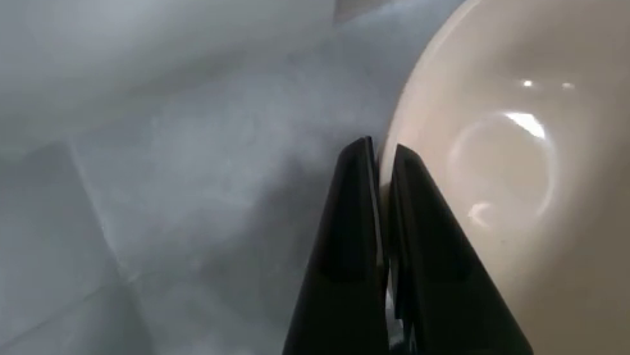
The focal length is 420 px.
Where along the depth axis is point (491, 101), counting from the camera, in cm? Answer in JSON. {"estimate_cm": 14.6}
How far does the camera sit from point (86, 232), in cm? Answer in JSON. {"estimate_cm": 61.8}
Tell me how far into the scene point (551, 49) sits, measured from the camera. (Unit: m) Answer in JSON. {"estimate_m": 0.131}
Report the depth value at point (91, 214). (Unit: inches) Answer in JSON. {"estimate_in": 25.1}
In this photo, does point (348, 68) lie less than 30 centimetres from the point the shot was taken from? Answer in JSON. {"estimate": false}
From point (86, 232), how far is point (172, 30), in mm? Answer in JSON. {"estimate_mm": 392}
